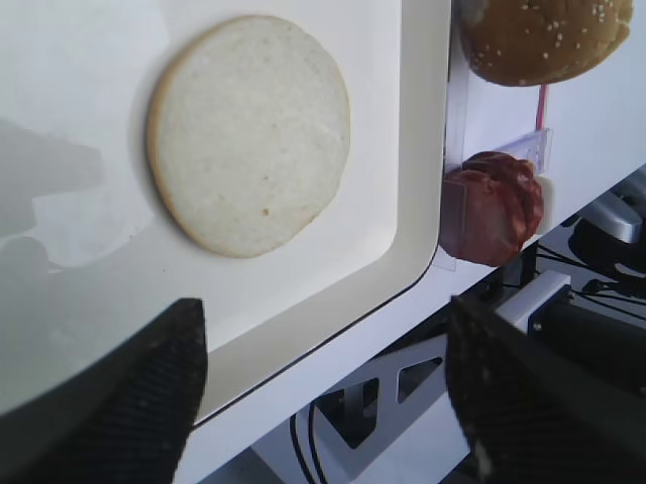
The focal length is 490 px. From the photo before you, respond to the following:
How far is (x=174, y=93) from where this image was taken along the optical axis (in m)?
0.17

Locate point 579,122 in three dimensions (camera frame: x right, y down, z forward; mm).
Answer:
(244, -92, 476)

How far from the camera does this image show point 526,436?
8.0 centimetres

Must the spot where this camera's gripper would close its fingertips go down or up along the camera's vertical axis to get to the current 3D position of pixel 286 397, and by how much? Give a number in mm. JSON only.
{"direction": "down", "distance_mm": 70}

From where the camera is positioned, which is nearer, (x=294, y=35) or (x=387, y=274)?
(x=294, y=35)

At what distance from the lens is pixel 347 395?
52.0 cm

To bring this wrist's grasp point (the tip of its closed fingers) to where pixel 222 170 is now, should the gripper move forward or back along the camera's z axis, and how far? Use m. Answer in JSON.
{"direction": "forward", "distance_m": 0.066}

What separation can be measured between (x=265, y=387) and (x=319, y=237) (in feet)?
0.27

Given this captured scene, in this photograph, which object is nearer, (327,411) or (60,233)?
(60,233)

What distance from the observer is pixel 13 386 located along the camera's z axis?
6.58 inches

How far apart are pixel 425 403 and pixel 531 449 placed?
405 millimetres

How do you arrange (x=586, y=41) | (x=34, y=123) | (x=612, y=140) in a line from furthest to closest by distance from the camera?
(x=612, y=140), (x=586, y=41), (x=34, y=123)

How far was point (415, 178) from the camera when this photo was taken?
0.28 m

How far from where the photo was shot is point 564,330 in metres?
0.43

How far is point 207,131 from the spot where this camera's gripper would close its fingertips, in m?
0.09

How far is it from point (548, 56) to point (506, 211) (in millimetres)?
81

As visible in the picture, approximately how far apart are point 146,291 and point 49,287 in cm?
3.5

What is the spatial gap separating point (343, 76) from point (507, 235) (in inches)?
4.94

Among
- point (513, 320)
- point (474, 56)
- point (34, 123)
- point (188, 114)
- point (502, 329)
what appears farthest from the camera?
point (513, 320)

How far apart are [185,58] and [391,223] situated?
0.17m

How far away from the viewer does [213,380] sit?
211 millimetres

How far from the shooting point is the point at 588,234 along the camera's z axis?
93.5 centimetres

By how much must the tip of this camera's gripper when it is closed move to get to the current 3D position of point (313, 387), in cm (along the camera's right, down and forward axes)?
(-0.7, 7.0, 16.6)

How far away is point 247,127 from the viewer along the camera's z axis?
18.9 cm

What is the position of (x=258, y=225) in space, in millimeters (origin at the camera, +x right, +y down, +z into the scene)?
(-27, 3, 205)

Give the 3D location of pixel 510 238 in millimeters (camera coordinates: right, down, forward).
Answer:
(102, 11, 273)
